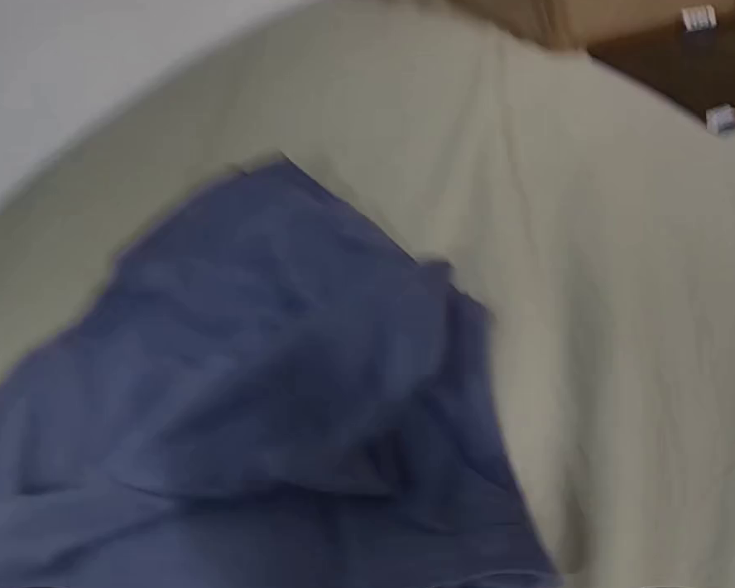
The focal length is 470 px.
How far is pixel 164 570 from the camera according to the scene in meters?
0.207

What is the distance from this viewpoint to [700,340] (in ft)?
0.649

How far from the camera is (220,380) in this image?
0.852 ft

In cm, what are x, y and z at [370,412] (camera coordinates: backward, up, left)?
(-22.1, -5.7, -0.2)

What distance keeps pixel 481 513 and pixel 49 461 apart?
31.4cm

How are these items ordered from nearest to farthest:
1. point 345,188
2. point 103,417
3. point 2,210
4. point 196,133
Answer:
point 103,417 → point 345,188 → point 196,133 → point 2,210

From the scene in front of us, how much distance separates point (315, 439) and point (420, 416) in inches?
2.09

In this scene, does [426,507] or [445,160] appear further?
[445,160]

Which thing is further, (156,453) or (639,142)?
(639,142)

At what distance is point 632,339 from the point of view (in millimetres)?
212

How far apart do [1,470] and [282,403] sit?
11.59 inches

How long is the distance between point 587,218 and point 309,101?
326 mm

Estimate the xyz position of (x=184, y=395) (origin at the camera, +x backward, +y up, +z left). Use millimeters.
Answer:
(-261, -58, 109)

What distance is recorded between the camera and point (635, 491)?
0.170 meters

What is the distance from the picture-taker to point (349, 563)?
18.3 centimetres

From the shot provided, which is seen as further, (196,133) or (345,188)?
(196,133)

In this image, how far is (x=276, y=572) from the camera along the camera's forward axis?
190 millimetres

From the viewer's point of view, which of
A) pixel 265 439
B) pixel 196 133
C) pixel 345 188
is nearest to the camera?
pixel 265 439

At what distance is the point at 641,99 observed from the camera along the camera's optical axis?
0.318 m

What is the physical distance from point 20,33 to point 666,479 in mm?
1122

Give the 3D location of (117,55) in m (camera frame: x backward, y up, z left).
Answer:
(-0.788, 0.495, 0.481)

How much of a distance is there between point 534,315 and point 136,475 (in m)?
0.245

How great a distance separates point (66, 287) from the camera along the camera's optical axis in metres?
0.448
